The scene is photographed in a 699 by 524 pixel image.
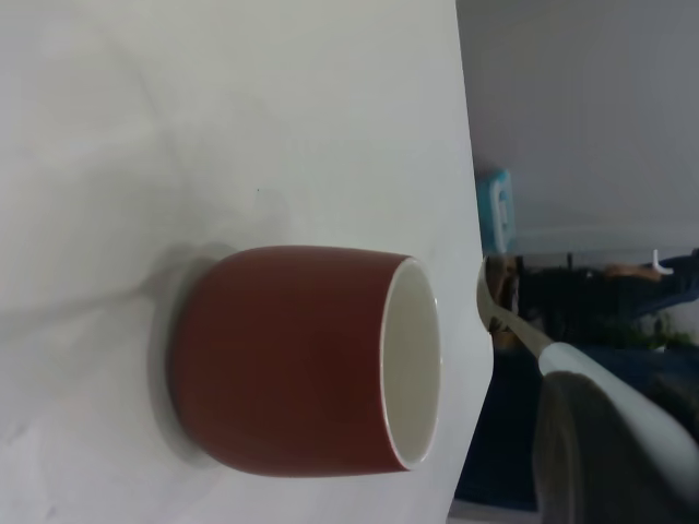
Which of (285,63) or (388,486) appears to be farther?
(388,486)

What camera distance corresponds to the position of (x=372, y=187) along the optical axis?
1.518 feet

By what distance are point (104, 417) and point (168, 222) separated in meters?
0.08

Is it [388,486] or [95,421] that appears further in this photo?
[388,486]

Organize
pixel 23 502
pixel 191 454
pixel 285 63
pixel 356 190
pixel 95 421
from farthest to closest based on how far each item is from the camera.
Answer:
pixel 356 190 > pixel 285 63 > pixel 191 454 > pixel 95 421 > pixel 23 502

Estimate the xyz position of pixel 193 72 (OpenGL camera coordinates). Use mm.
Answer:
(-68, 83, -282)

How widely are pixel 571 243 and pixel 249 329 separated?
136.0 centimetres

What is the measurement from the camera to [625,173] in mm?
1384

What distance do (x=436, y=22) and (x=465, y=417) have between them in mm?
391

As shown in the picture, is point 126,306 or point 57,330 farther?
point 126,306

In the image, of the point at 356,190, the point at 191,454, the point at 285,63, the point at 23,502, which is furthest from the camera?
the point at 356,190

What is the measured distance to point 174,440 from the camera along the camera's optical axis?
0.26 metres

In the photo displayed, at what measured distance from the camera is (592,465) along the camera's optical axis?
95 millimetres

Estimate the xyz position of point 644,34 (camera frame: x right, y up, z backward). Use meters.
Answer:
(0.533, 0.437, -1.251)

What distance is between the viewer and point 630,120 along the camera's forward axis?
1331mm

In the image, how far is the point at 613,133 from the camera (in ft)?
4.44

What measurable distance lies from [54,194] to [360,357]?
11.0 centimetres

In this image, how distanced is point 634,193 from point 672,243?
0.14 m

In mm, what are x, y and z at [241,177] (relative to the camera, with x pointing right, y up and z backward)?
(-54, 43, -312)

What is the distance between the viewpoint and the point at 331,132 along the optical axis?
40.5 centimetres

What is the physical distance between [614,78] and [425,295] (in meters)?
1.19

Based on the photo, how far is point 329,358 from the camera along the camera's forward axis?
0.727ft

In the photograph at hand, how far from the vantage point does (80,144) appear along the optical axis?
22.3cm
